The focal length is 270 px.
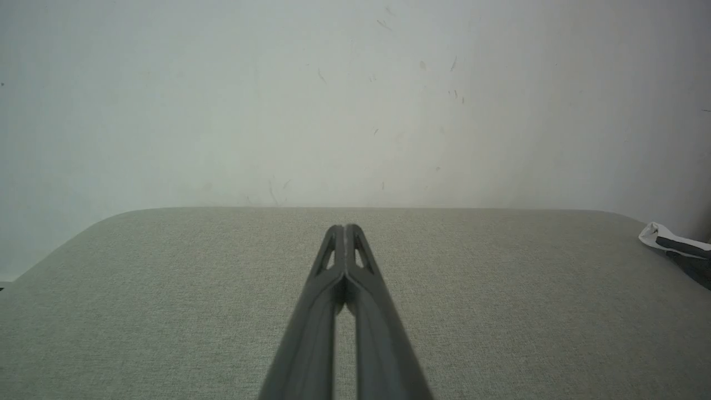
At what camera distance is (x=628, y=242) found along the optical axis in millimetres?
443

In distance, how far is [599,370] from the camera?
0.23 metres

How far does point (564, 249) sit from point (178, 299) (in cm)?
50.7

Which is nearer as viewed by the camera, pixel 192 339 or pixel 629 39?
pixel 192 339

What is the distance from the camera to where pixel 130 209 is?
63.7 cm

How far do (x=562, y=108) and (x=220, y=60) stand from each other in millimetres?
729

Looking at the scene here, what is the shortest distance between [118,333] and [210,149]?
1.383 feet

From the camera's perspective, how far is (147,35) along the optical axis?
1.615ft

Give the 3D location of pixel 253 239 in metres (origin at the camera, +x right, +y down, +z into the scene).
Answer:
(-0.142, 0.066, 0.391)

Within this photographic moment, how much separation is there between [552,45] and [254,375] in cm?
73.8

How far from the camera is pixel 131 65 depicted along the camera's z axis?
511 mm

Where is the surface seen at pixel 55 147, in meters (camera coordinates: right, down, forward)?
(-0.642, -0.098, 0.565)

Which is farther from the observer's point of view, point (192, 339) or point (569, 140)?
point (569, 140)

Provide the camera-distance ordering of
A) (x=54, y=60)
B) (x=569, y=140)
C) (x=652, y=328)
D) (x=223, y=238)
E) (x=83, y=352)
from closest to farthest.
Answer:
1. (x=83, y=352)
2. (x=652, y=328)
3. (x=223, y=238)
4. (x=54, y=60)
5. (x=569, y=140)

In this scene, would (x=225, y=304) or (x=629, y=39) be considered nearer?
(x=225, y=304)

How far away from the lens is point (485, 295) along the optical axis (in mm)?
299

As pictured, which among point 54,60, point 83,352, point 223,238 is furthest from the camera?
point 54,60

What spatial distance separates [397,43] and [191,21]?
0.38 meters

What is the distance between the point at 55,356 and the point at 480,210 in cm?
59.5

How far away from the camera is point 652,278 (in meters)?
0.35

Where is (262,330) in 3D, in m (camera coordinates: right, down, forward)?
(-0.084, 0.126, 0.252)

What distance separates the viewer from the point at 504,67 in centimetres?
56.1

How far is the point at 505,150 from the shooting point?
2.104 ft
